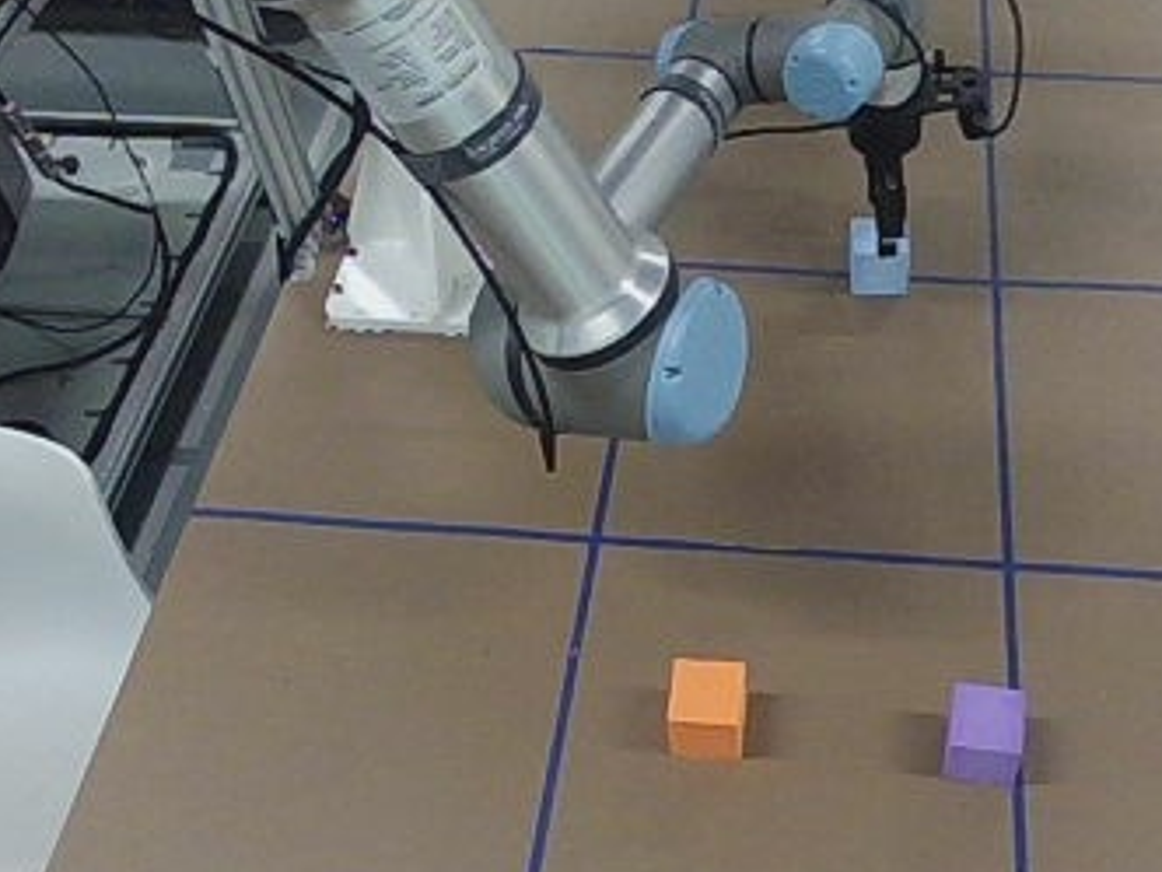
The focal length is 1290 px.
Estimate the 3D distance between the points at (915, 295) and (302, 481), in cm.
68.3
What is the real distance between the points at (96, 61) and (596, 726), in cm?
286.7
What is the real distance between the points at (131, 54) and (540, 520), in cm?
262.9
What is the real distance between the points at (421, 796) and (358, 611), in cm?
20.9
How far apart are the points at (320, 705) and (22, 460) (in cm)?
55.8
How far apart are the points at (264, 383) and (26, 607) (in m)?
0.52
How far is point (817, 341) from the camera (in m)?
1.40
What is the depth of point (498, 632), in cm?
118.6
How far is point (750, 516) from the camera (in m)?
1.26
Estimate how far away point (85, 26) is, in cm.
322.3
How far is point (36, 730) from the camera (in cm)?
158.5
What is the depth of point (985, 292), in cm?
145.2
